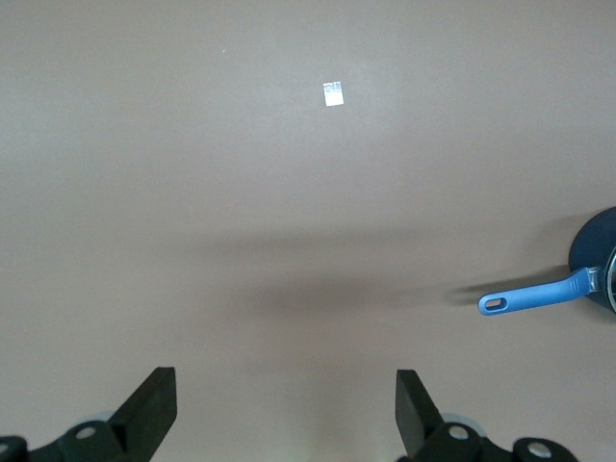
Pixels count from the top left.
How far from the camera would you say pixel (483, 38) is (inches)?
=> Looks like 19.7 inches.
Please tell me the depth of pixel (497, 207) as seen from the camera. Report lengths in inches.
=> Around 21.6 inches.
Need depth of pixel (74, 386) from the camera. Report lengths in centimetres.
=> I'd say 62.8 centimetres.
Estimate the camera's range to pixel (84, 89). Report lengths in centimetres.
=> It's about 52.5 centimetres away.
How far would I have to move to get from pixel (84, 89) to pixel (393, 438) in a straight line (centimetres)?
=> Roughly 73.1 centimetres.
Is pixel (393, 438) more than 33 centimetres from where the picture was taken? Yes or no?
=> Yes
